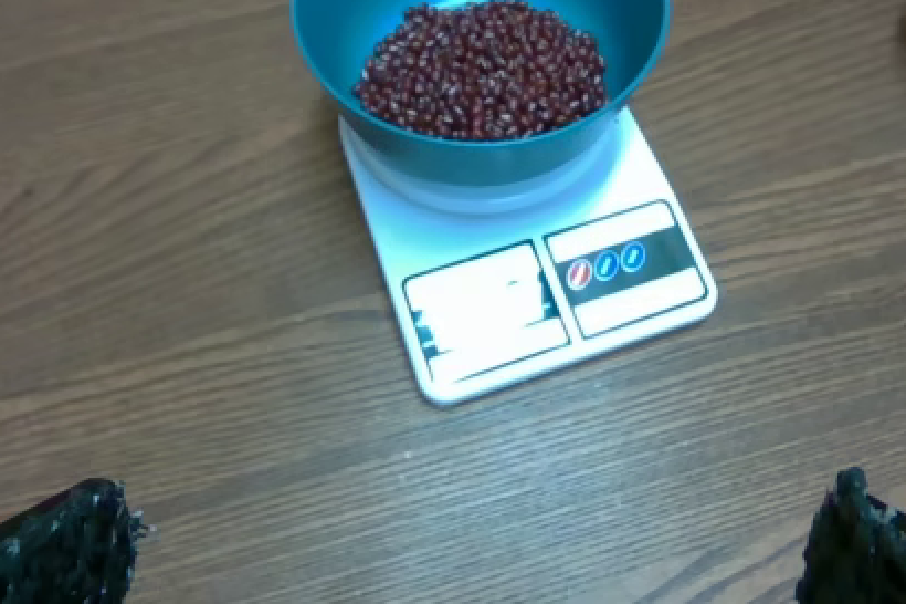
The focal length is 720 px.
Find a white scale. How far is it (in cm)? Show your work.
Pixel: (546, 268)
Endpoints: (383, 268), (662, 175)
Size in pixels = √((662 - 383)² + (268 - 175)²) = 294 px
Actual size ≈ 15.1 cm
Distance = focal length × actual size / size in pixels = 720 × 15.1 / 294 = 37.0 cm
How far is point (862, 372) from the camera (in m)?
0.351
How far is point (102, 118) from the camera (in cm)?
41.5
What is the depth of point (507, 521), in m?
0.321
